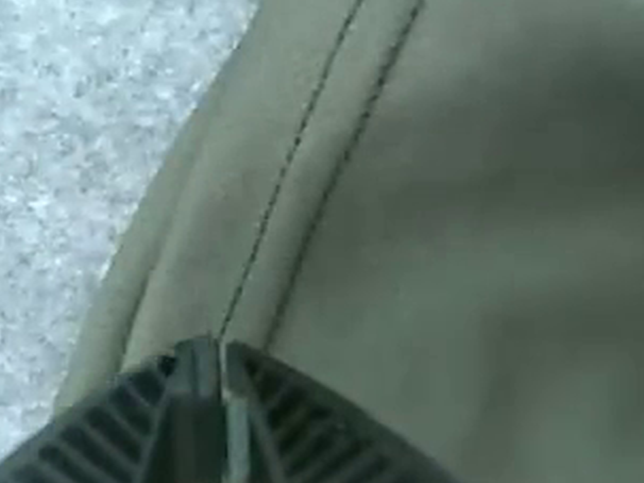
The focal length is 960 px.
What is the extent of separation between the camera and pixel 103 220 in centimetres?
15.3

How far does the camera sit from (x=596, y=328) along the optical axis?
0.140 m

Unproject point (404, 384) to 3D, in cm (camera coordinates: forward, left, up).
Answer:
(13.8, -1.2, -2.0)

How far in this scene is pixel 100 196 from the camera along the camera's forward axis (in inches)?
5.97

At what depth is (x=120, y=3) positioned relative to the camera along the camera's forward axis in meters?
0.145

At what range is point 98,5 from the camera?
0.145m

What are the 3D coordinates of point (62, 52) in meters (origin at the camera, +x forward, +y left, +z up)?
(0.146, 0.040, 0.029)

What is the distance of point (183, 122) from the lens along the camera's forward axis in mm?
150

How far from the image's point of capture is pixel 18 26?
5.68 inches

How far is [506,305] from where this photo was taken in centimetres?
13.9

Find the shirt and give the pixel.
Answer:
(615,245)
